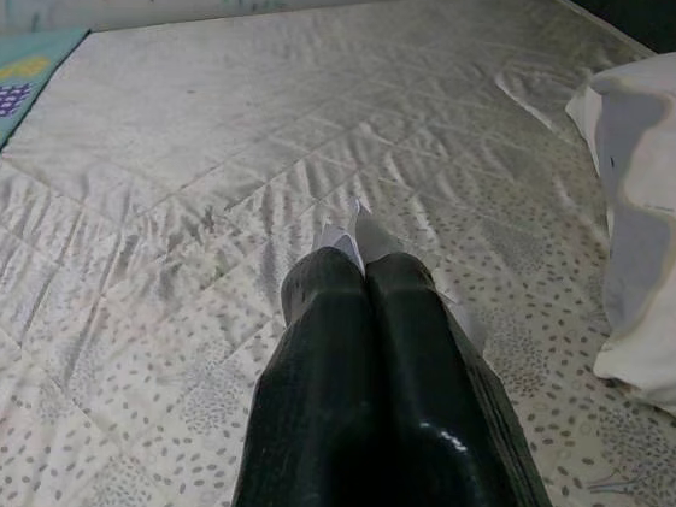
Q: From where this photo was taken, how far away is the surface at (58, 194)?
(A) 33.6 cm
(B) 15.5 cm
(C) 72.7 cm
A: C
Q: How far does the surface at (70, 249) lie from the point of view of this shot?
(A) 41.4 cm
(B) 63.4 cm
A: B
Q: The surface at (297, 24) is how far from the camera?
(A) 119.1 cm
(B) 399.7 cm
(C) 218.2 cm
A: A
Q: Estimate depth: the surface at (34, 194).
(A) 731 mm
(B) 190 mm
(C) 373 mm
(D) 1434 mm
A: A
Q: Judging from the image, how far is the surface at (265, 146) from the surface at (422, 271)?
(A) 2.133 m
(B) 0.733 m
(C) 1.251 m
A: B
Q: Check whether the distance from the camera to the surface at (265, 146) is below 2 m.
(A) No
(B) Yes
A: B
